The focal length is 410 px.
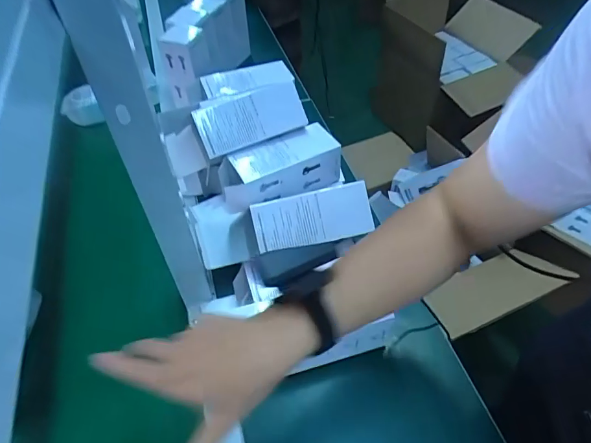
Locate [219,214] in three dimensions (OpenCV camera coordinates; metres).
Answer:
(-0.113, -0.011, 0.614)

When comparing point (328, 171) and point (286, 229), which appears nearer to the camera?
point (286, 229)

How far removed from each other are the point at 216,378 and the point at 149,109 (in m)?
0.238

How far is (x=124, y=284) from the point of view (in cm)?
53.5

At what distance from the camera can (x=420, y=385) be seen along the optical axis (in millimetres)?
565

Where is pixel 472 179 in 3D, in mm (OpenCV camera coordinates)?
(154, -36, 358)

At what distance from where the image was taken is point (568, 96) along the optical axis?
9.55 inches

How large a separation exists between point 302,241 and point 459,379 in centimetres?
28.6

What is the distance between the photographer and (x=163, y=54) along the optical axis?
0.769 meters

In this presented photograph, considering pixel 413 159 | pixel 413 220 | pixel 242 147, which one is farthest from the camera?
pixel 413 159

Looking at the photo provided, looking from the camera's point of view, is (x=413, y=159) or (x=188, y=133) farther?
(x=413, y=159)

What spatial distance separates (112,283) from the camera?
53.3 cm

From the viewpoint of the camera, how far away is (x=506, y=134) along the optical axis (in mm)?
309

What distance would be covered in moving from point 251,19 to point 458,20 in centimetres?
126.1

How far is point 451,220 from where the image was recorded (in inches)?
14.82

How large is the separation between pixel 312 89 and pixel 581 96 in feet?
4.465

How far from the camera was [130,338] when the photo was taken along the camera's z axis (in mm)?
549

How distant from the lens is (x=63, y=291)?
52.0 cm

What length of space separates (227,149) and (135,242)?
18.2 cm

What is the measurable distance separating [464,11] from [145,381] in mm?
2162

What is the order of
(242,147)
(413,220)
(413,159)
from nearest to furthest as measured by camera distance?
(413,220) < (242,147) < (413,159)

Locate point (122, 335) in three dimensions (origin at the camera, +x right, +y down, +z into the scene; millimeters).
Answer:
(-229, 151, 545)

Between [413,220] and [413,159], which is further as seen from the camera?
[413,159]
